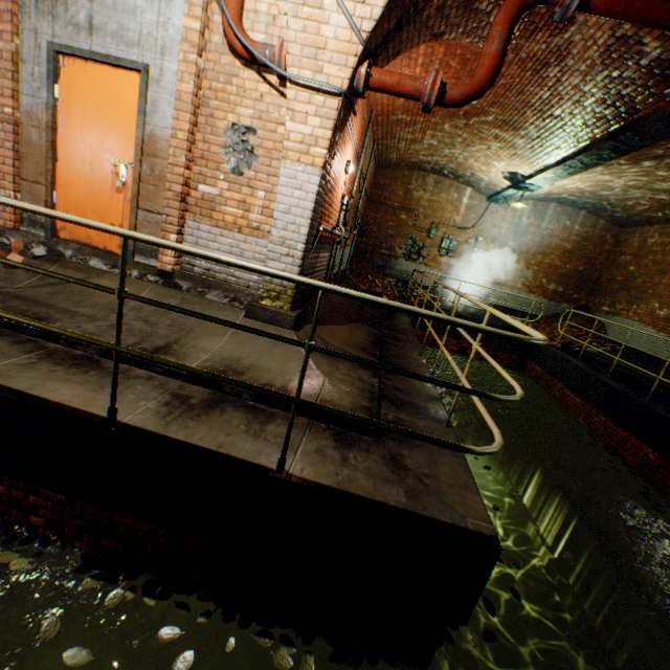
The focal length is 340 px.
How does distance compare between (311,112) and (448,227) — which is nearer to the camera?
(311,112)

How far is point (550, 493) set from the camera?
8773 millimetres

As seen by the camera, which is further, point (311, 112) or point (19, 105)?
point (19, 105)

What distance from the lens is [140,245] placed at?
14.1 ft

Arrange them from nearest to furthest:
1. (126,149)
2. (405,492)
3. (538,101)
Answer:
(405,492)
(126,149)
(538,101)

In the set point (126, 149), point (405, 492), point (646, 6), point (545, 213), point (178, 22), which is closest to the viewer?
point (405, 492)

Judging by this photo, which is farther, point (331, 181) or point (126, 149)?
point (331, 181)

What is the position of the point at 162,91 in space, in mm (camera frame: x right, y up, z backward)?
(-1967, 2780, -3826)

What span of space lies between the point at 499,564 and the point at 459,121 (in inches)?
414

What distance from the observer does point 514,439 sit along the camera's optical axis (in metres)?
11.2

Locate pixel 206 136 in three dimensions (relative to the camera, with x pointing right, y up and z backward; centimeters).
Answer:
(-152, 234, -396)

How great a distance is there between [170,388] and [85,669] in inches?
108

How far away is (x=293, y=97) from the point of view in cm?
350

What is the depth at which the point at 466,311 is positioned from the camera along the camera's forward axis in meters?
13.0

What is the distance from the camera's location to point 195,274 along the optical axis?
439 centimetres

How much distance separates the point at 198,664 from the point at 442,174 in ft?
45.5

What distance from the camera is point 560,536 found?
26.3 feet

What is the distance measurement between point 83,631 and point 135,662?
0.53 meters

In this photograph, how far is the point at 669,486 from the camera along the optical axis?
19.2 ft

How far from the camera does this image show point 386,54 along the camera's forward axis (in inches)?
150

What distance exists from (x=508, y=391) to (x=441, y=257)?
5655 millimetres

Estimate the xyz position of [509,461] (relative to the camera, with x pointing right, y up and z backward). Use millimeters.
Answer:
(5788, -4189, -11125)

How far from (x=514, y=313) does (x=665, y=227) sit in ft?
16.2
